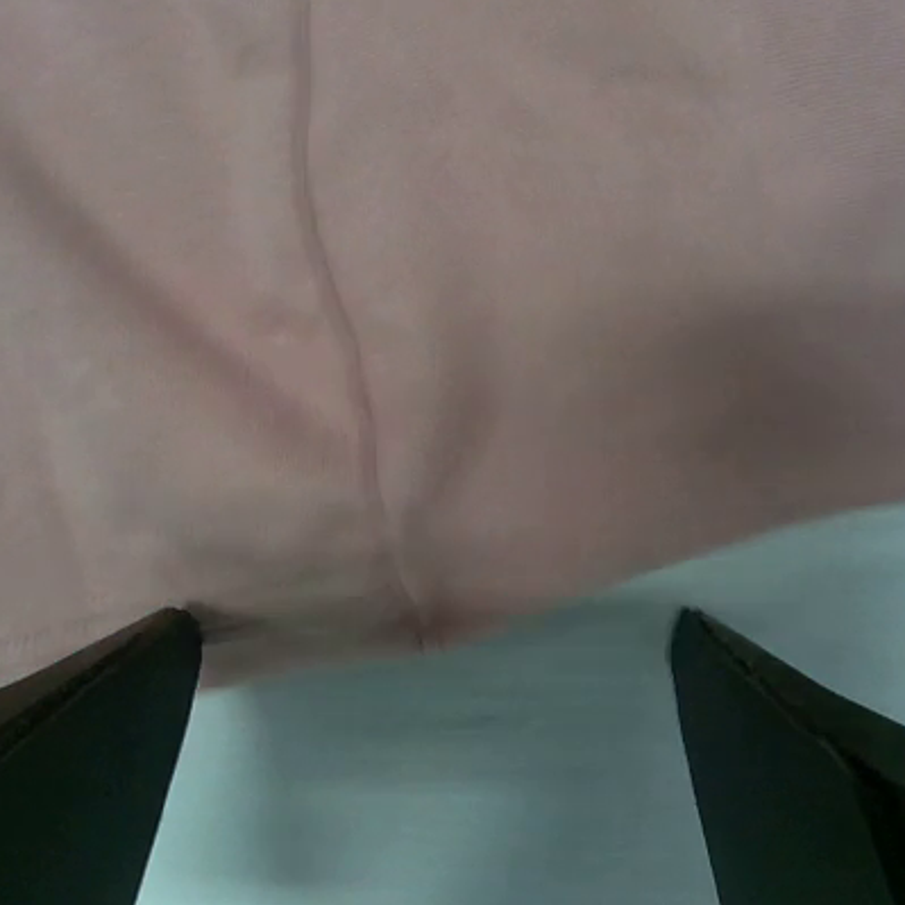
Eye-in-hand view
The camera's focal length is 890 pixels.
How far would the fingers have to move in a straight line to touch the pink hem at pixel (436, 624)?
Around 0.2 inches.
